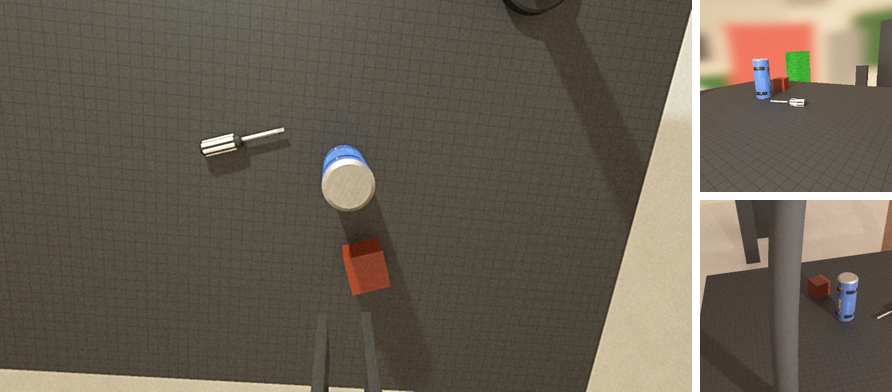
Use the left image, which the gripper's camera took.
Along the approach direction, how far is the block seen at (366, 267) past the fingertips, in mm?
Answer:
Looks like 343 mm.
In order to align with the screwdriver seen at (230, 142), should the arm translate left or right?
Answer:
Left, judging by the image.
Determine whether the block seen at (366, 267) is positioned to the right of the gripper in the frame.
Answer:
yes
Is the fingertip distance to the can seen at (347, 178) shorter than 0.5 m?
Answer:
yes
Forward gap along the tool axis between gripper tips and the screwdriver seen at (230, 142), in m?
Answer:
Looks like 0.371 m.
